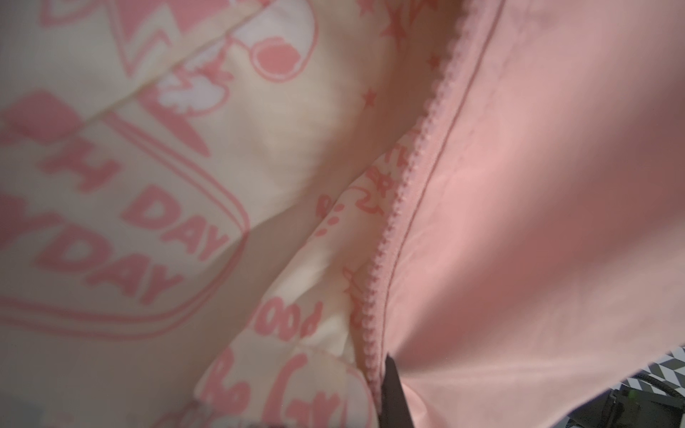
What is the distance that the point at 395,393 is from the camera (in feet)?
0.241

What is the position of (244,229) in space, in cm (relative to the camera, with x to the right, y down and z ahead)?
(-4.4, 0.0, 8.7)

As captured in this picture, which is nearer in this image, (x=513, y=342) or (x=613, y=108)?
(x=613, y=108)

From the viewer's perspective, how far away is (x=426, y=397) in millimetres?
97

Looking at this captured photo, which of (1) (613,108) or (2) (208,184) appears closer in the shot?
(1) (613,108)

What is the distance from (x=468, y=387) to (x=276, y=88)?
0.401 ft

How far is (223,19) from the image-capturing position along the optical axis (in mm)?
68

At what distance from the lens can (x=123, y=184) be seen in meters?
0.073

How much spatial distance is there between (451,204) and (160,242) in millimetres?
94

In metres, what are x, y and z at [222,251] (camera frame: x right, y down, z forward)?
(-0.052, 0.007, 0.087)

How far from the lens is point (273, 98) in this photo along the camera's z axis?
7.5cm

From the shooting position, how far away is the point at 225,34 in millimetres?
69

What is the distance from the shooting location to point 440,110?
0.052 metres

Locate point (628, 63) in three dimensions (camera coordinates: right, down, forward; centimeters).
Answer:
(5.9, -3.6, 5.3)

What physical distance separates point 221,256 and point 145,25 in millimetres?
65

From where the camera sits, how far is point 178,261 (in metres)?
0.083

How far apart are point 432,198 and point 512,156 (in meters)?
0.022

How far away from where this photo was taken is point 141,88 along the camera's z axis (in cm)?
6.8

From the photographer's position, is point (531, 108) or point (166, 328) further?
point (166, 328)

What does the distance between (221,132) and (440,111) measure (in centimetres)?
6.6

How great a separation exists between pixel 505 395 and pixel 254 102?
13.4 cm
